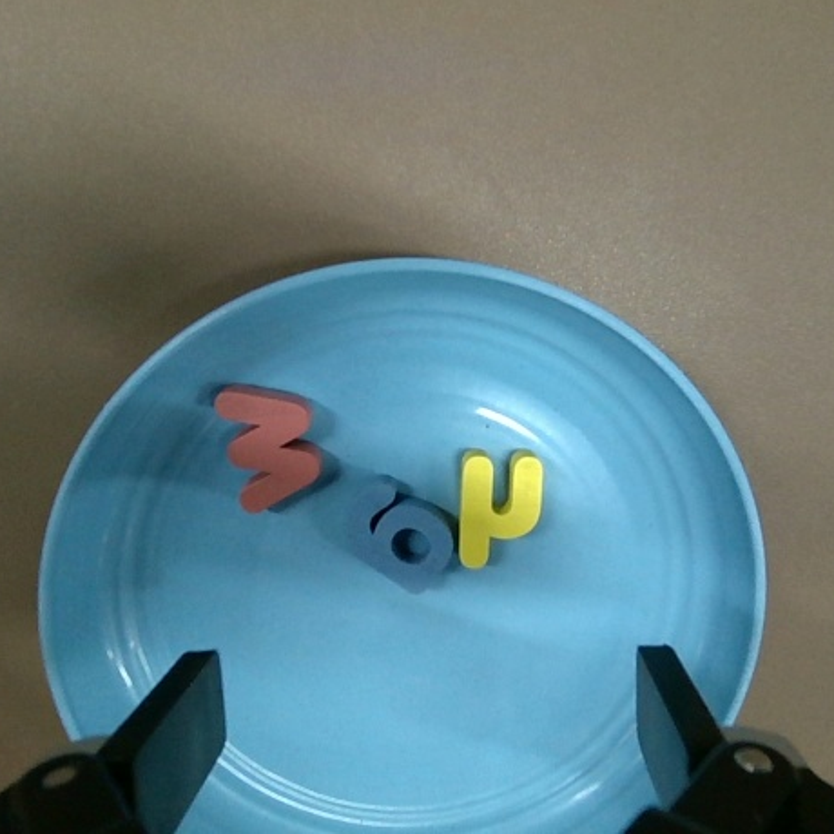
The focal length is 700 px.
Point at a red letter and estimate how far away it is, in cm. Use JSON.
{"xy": [269, 443], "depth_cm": 19.1}
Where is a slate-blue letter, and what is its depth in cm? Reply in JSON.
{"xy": [392, 532], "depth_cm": 19.8}
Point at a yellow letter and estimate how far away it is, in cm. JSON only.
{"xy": [495, 504], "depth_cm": 20.4}
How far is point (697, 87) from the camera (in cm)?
19.4
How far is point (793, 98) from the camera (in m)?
0.197
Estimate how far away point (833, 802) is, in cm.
10.1
